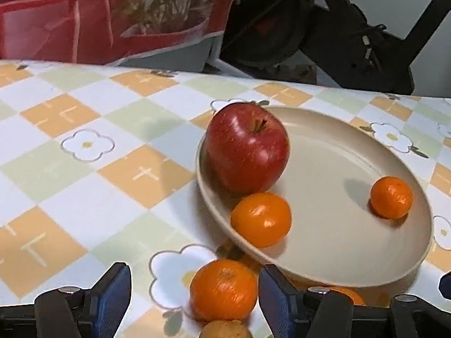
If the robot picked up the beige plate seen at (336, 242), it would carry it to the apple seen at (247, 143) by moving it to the left in the frame.
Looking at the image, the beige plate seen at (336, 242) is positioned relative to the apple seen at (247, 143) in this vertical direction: down.
